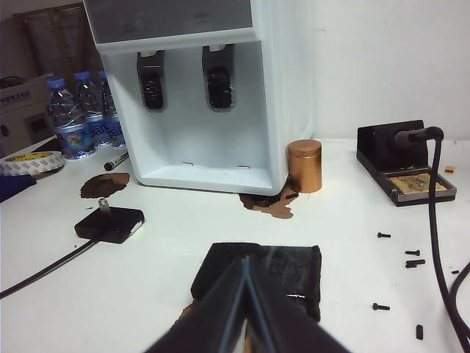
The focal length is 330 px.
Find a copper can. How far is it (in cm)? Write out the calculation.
Position in the image: (304, 151)
Endpoints: (304, 140), (304, 192)
Size in pixels = 192 - 140 = 52 px
Actual size ~ 7.4 cm
Distance = focal length * actual size / size in pixels = 330 * 7.4 / 52 = 47.0 cm
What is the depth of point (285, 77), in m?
0.44
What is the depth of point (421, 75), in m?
0.58
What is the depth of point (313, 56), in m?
0.62
